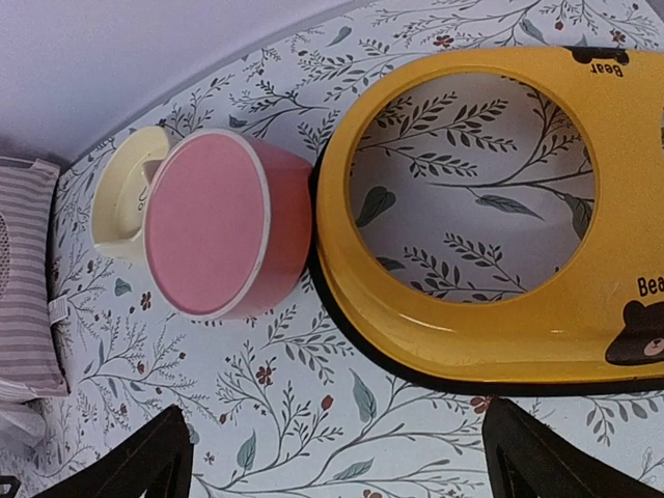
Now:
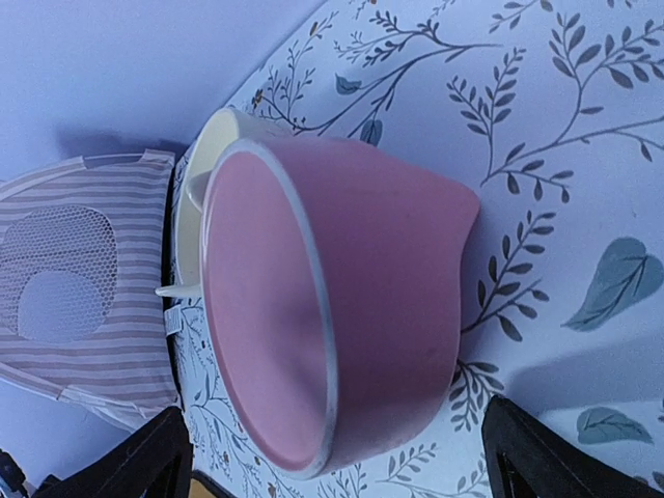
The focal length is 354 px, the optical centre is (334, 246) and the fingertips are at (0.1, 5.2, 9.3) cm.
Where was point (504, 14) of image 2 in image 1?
[333, 92]
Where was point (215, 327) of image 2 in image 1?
[151, 250]
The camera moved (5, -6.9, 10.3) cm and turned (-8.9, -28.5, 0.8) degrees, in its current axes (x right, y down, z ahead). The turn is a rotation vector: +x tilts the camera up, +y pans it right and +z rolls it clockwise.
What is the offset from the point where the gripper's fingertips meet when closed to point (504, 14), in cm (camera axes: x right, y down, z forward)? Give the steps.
Same point in image 1: (333, 92)
Lens distortion: too large to triangulate
Estimated depth ≈ 10.4 cm
Right of the camera ≈ 6.5 cm
Down from the camera ≈ -8.9 cm
From the fingertips = (right, down, depth) - fingertips = (6.5, -8.9, 10.4) - (0.1, 5.2, 9.3) = (6.4, -14.1, 1.1) cm
Between the fingers? no
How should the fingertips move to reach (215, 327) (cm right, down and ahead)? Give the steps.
Same point in image 1: (151, 250)
Lens distortion: too large to triangulate
Estimated depth ≈ 15.6 cm
Right of the camera ≈ -5.5 cm
Down from the camera ≈ 3.8 cm
From the fingertips = (right, down, depth) - fingertips = (-5.5, 3.8, 15.6) - (0.1, 5.2, 9.3) = (-5.6, -1.4, 6.3) cm
Between the fingers? no
